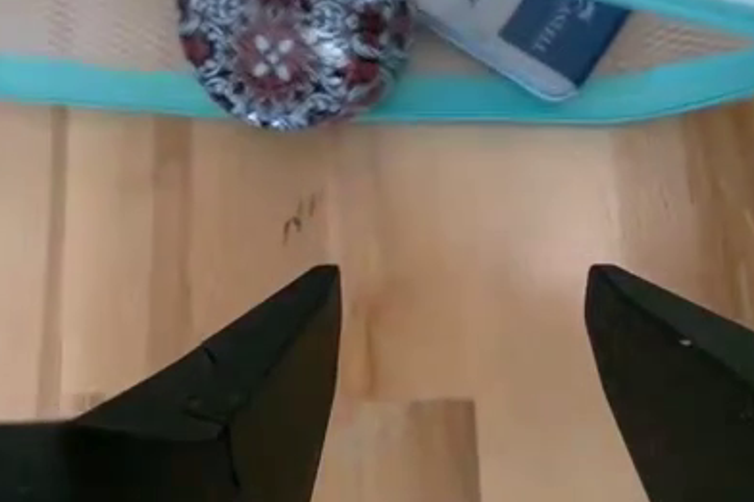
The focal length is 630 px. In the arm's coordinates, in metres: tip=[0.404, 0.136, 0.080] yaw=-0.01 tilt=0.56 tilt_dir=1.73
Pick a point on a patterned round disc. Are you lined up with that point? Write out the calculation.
Patterned round disc: pixel (297, 10)
Where the gripper would land: (477, 300)
Gap right in the image ~ -0.046 m
Gap up in the image ~ 0.074 m
Image right, in the arm's axes = (cos(yaw), sin(yaw)) = (cos(-0.01), sin(-0.01)) = (1.000, -0.010)
Image up, in the arm's axes = (-sin(yaw), cos(yaw)) = (0.010, 1.000)
Move = gap right * image right + gap up * image up = -0.046 * (1.000, -0.010) + 0.074 * (0.010, 1.000) = (-0.045, 0.074) m
New position = tip + move = (0.404, 0.136) + (-0.045, 0.074) = (0.359, 0.210) m
Distance to move = sqrt((-0.045)**2 + 0.074**2) = 0.087 m
Lined up (within 0.02 m)? 0.087 >= 0.02, so no
